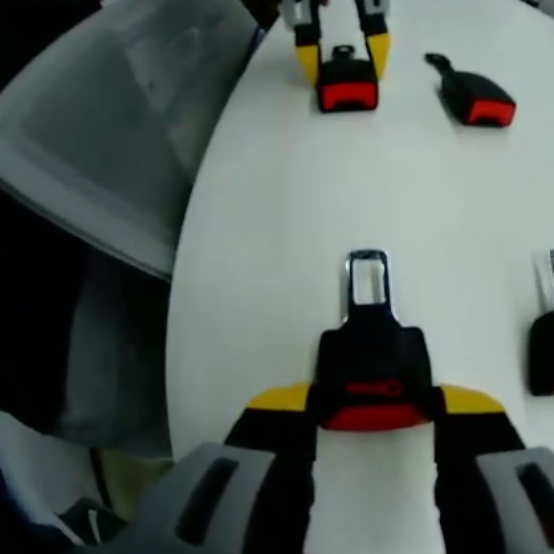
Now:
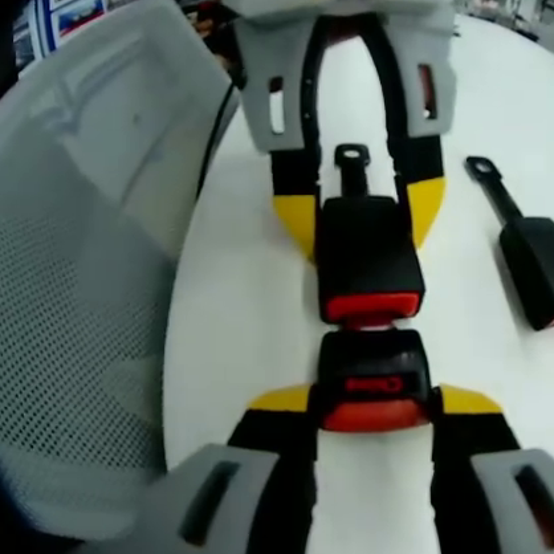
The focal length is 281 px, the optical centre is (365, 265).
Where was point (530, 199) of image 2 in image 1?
hidden
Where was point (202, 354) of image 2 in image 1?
[237, 135]
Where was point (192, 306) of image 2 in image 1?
[234, 117]
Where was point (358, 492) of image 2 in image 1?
[330, 192]
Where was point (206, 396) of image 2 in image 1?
[235, 153]
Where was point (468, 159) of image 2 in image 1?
[427, 55]
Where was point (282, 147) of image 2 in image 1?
[301, 23]
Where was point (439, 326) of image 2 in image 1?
[393, 115]
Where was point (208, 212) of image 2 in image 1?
[247, 81]
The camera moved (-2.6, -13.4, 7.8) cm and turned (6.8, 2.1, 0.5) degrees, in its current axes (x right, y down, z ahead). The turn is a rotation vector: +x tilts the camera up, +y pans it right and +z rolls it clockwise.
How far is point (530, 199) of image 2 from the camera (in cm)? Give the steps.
Same point in image 1: hidden, so can't triangulate
Depth: about 20.8 cm
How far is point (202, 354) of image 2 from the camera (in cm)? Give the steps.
Same point in image 1: (237, 135)
Lens distortion: too large to triangulate
Depth: about 13.1 cm
